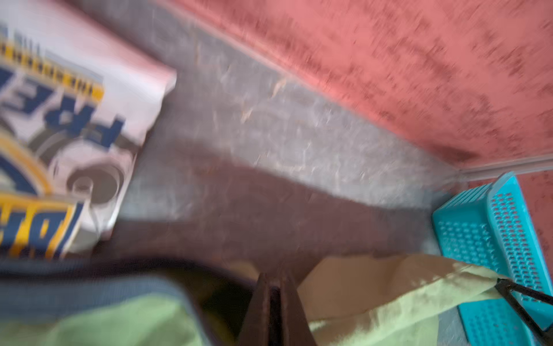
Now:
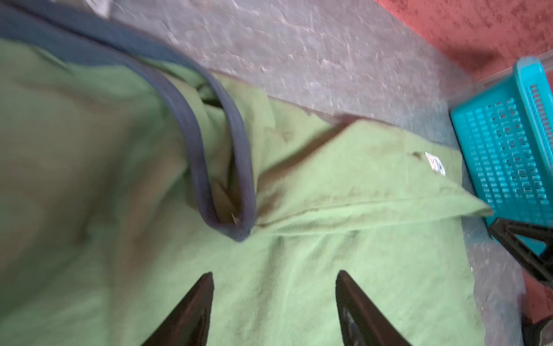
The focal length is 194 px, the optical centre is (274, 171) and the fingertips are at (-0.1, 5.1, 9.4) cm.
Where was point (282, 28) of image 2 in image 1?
[276, 173]
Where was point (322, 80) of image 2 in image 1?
[309, 216]
